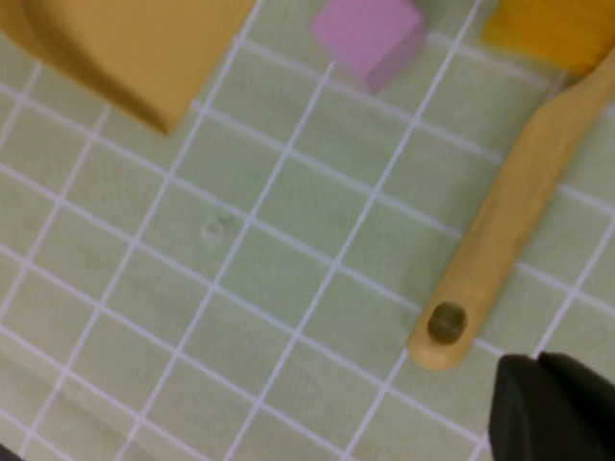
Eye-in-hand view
1. Determine whether pixel (21,84) is positioned at a distance of less than 50 cm from the camera. Format: JSON
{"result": true}
2. Determine whether the brush handle at (447,331) is positioned at a distance of less than 20 cm from the camera. Format: JSON
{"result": false}
3. Determine whether the cube at (367,36) is positioned at a distance of less than 13 cm from the camera. Format: JSON
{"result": false}
4. Determine whether pixel (369,140) is positioned at a distance of less than 60 cm from the camera. Format: JSON
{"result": true}
5. Determine whether pixel (86,217) is positioned at a distance of less than 10 cm from the camera. Format: JSON
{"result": false}
6. Determine whether pixel (376,197) is positioned at a distance of less than 50 cm from the camera. Format: JSON
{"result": true}
7. How far back from the lens is pixel (189,427) in centimetres? Format: JSON
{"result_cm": 29.0}
